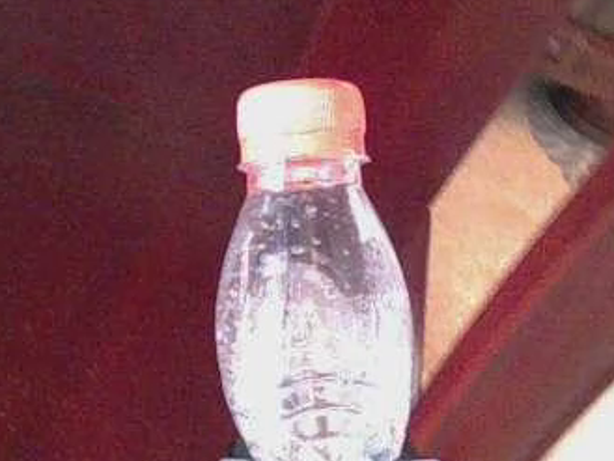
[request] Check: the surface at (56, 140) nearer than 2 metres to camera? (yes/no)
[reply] Yes
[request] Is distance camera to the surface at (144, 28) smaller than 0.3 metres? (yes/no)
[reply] No
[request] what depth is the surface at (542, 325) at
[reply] 0.345 metres
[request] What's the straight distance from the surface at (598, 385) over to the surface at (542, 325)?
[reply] 0.047 metres
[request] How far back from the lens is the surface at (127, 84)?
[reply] 0.722 metres
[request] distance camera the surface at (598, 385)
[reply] 0.358 metres
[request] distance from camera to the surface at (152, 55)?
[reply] 0.699 metres
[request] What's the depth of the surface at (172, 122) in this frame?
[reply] 0.756 metres
